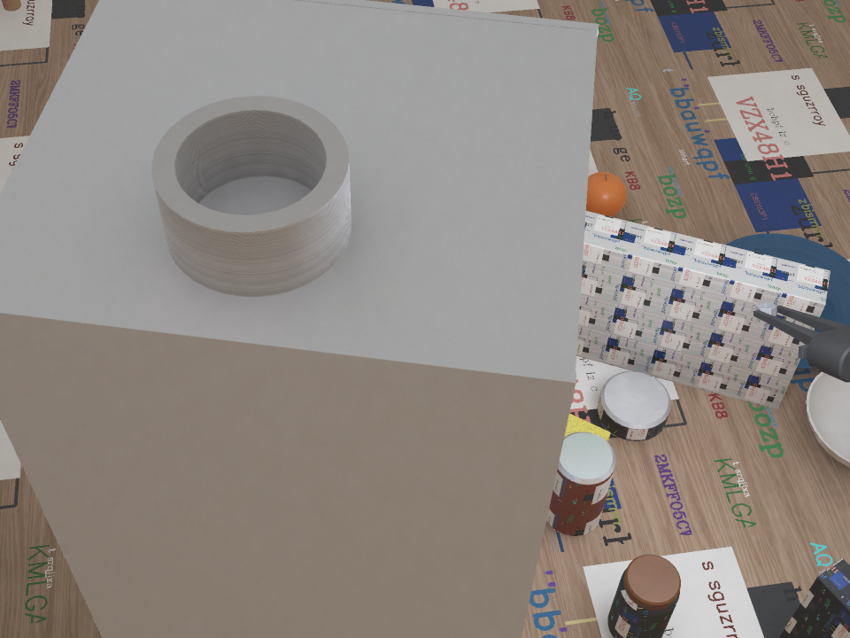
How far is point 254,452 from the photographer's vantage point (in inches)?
25.66

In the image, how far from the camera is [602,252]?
1.324 meters

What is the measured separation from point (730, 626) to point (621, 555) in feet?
0.450

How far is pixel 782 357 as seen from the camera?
136.1 centimetres

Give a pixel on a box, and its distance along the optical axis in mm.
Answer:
[691,309], 1348 mm

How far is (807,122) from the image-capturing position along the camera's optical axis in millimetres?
1769

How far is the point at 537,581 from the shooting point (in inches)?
50.51

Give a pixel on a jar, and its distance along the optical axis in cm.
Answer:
(645,598), 115.2 cm

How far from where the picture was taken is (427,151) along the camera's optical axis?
66.2 cm

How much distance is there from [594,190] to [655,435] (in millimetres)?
372

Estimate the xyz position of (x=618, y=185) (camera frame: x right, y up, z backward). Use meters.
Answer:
(0.265, 0.183, -1.595)

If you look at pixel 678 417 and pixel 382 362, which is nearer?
pixel 382 362

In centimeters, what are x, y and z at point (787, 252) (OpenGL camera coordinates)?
(49.3, 9.1, -158.2)

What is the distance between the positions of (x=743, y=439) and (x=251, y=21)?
900 mm

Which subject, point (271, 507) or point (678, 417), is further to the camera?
point (678, 417)

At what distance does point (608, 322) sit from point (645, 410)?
0.115m

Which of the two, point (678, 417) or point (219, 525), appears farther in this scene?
point (678, 417)

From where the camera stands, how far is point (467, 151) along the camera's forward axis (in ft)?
2.172

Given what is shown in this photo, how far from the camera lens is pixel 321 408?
23.94 inches
